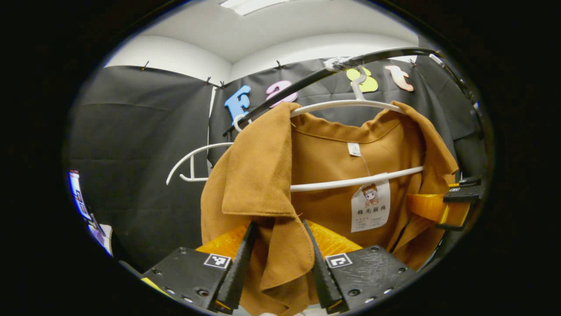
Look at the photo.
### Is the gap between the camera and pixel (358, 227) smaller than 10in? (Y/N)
Y

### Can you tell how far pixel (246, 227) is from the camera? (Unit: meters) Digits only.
0.108

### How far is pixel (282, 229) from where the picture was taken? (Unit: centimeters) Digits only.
8.9

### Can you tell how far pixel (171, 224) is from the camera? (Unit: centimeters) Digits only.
54.2

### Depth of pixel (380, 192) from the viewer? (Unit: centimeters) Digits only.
12.5

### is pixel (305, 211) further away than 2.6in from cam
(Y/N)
Y

